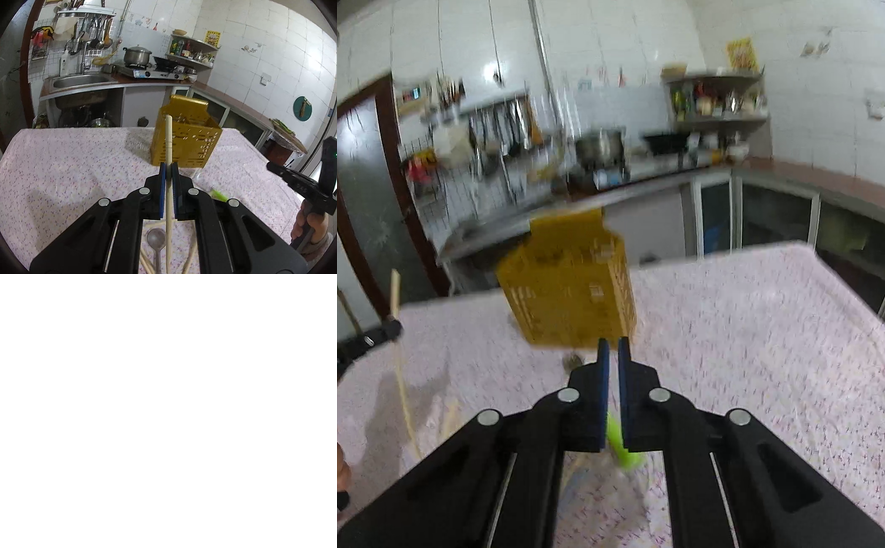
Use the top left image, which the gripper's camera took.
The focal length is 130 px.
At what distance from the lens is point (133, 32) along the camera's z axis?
111.9 cm

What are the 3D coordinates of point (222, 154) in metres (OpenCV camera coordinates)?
(0.194, 0.073, 0.439)

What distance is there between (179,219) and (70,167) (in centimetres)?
29.5

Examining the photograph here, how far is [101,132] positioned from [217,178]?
382 millimetres

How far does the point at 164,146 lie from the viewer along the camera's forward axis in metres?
0.30

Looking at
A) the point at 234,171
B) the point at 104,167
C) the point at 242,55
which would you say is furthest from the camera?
the point at 242,55

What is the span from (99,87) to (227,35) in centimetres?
196.6

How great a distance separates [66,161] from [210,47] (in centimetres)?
213.5

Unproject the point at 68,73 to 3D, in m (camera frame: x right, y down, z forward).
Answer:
(-0.941, -0.567, 0.852)

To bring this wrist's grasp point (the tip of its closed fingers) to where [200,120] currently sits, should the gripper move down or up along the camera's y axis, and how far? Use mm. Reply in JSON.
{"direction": "up", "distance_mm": 75}

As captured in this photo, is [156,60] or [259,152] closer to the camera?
[259,152]

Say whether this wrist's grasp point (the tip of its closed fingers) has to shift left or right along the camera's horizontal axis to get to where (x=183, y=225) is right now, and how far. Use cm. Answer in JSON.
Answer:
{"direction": "right", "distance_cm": 3.1}

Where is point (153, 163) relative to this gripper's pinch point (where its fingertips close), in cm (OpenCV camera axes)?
(-3.7, 4.1, 19.4)

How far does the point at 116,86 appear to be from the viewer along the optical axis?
2.679ft

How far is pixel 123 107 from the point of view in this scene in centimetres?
99.4

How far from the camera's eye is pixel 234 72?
1594mm

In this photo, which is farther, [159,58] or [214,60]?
[214,60]

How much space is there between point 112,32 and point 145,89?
30.19 inches

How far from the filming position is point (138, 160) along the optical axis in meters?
0.33

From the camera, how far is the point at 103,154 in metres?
0.30

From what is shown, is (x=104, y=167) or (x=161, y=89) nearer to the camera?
(x=104, y=167)

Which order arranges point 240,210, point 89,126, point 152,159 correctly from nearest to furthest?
point 240,210 → point 152,159 → point 89,126

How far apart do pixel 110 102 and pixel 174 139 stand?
100.8 centimetres

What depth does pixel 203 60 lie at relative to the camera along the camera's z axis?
1651 millimetres

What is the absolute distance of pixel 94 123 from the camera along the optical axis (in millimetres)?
1075

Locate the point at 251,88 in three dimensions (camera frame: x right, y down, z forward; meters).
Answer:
(1.188, -0.657, 1.508)

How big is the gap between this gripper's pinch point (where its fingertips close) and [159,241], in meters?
0.16
